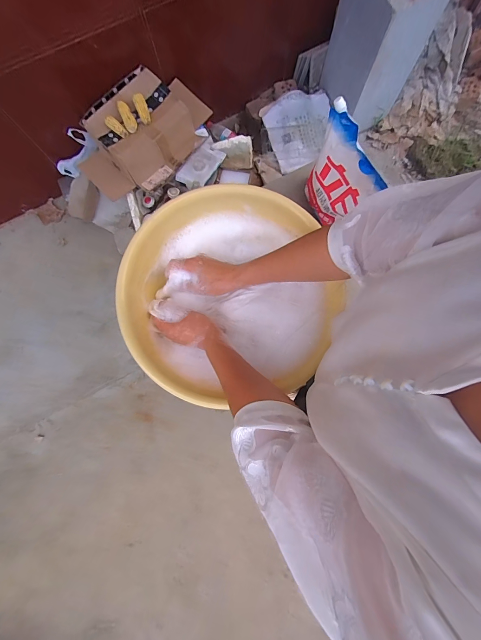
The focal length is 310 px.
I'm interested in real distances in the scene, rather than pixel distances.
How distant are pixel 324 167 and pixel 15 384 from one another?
1631mm

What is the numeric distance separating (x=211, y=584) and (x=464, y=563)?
157.0cm

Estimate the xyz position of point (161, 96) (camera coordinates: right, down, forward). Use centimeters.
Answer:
(-30.0, -85.5, 120.0)

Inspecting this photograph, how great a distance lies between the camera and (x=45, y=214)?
161.3 centimetres

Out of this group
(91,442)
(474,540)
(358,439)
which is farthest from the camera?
(91,442)

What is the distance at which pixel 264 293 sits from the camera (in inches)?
21.71

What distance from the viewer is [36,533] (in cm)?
137.3

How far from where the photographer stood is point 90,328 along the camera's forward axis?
1537 millimetres

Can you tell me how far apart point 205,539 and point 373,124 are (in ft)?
7.54

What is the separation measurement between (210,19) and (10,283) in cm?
154.3

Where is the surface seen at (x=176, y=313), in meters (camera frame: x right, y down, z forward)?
(-0.113, -0.011, 0.554)

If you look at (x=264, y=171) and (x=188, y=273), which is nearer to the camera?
(x=188, y=273)

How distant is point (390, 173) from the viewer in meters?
1.71

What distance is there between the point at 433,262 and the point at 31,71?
1509 mm

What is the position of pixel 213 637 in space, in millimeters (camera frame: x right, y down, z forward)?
(-112, 1333, 1259)

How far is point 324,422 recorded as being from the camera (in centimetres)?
30.0

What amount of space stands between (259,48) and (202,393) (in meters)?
1.81

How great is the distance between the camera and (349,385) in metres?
0.30

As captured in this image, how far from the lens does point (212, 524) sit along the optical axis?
1362mm

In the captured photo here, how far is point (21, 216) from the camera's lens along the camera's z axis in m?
1.62

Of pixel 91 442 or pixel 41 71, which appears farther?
pixel 91 442

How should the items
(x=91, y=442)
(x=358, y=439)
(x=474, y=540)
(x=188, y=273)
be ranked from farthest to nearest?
(x=91, y=442)
(x=188, y=273)
(x=358, y=439)
(x=474, y=540)

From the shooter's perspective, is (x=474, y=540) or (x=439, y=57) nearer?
(x=474, y=540)
